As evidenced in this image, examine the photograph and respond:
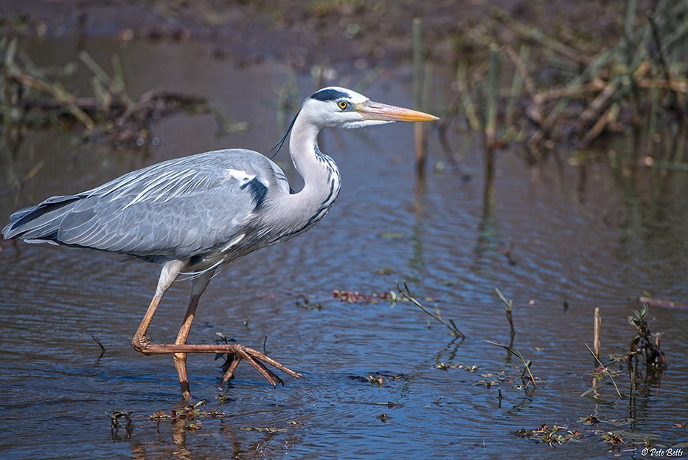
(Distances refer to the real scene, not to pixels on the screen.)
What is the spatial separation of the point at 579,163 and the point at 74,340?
10.4m

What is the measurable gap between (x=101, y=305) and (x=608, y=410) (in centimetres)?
404

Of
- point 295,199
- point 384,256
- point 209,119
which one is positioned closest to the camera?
point 295,199

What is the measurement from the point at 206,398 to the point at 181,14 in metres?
23.9

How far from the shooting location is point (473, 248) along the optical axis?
609 inches

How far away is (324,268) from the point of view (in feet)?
47.7

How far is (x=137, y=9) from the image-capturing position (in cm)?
3364

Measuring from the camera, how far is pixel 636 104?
2357 centimetres

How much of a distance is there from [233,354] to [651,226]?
6.95m

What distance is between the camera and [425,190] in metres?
18.6

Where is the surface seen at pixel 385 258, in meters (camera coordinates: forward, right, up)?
(15.06, 0.32, -0.22)

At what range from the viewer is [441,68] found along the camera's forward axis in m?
30.3

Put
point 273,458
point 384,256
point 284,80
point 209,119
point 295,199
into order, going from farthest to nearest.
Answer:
point 284,80 > point 209,119 > point 384,256 > point 295,199 > point 273,458

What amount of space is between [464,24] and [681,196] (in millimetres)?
13139

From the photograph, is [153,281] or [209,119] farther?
[209,119]

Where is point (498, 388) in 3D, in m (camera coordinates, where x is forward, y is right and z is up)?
(10.56, 0.85, -0.87)

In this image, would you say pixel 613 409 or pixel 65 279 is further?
pixel 65 279

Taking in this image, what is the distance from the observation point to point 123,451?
9.01 metres

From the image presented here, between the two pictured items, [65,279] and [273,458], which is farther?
[65,279]

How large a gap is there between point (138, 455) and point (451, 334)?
3576 millimetres

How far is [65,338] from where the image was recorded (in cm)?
1163

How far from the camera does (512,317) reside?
12.7 meters

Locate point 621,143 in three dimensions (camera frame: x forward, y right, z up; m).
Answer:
(22.93, 3.32, 1.03)
